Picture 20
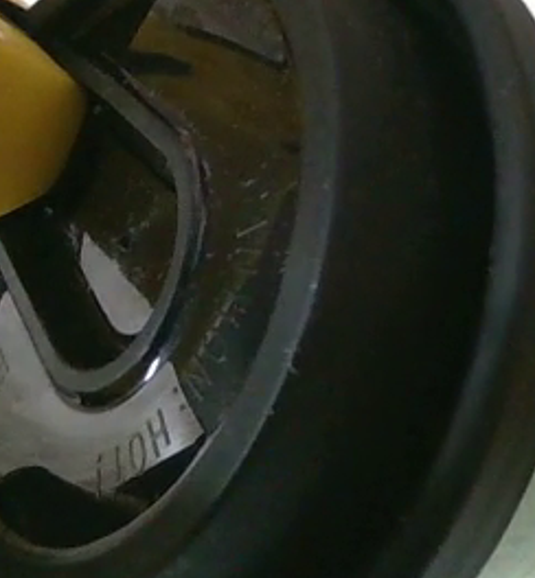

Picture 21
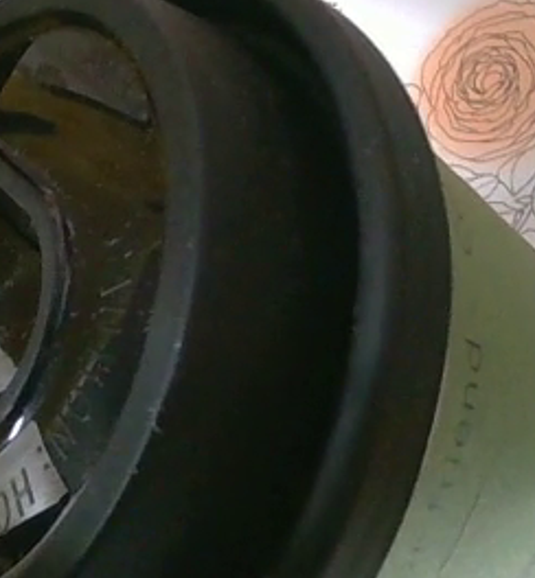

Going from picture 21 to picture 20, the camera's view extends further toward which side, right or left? left
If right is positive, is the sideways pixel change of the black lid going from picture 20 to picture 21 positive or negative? negative
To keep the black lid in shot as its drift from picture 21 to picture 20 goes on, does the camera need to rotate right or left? right
